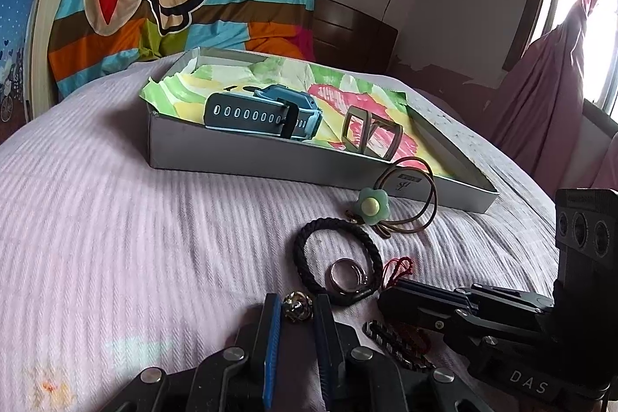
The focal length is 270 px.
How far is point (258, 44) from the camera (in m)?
0.980
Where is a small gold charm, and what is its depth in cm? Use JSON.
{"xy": [295, 307], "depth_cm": 11.0}
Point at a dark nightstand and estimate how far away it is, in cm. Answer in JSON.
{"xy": [344, 31], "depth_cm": 127.7}
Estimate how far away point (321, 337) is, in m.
0.088
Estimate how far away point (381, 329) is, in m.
0.122
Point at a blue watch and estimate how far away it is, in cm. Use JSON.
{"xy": [256, 112], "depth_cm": 12.8}
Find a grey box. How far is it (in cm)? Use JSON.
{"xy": [256, 153], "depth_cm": 15.0}
